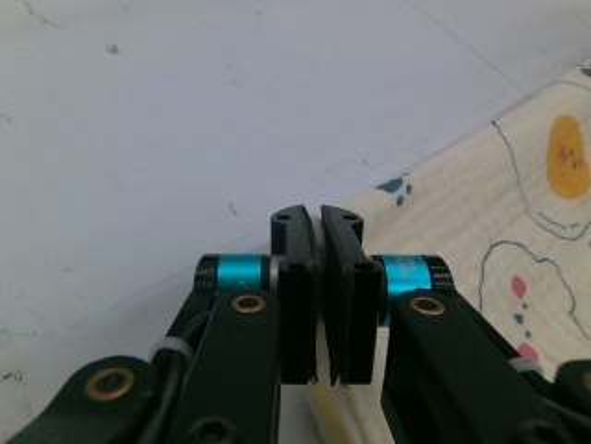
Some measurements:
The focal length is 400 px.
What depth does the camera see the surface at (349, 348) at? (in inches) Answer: It's roughly 3.2 in from the lens.
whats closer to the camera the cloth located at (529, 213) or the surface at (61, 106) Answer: It looks like the surface at (61, 106) is nearer.
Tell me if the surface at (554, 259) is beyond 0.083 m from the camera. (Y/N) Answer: Y.
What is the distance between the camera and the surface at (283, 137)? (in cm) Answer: Looks like 17.7 cm.
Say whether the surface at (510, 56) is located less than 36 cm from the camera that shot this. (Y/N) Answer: Y.
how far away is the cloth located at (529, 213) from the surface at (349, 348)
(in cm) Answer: Straight line: 14.5 cm.
